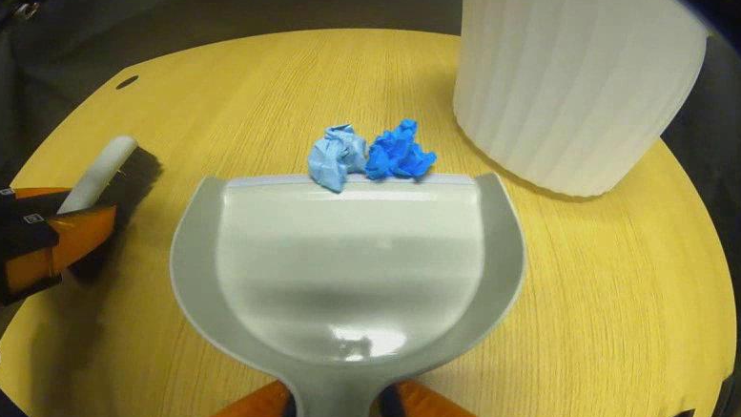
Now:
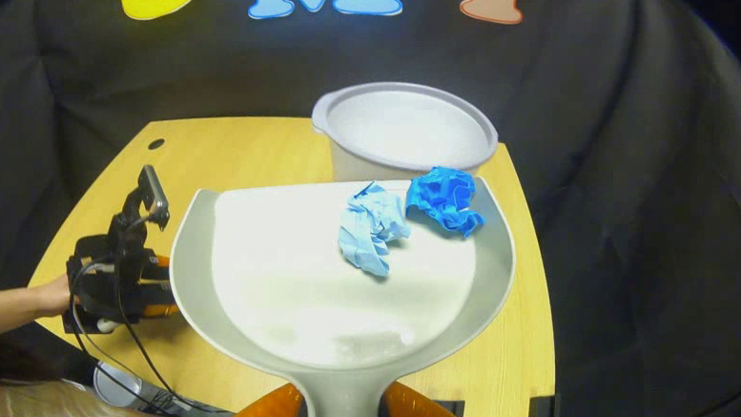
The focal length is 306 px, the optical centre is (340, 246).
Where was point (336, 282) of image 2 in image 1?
moved
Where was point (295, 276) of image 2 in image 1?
moved
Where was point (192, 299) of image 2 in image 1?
moved
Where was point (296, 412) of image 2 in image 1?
on the gripper
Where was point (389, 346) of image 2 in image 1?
moved
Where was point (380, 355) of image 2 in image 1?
moved
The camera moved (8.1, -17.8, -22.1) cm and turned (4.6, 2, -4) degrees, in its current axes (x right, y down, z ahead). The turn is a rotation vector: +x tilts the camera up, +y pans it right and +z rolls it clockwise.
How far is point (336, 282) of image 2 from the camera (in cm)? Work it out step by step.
In image 1: it moved, so can't triangulate
Estimated depth ≈ 17.1 cm
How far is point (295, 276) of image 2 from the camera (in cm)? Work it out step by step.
In image 1: it moved, so can't triangulate
Estimated depth ≈ 17.5 cm
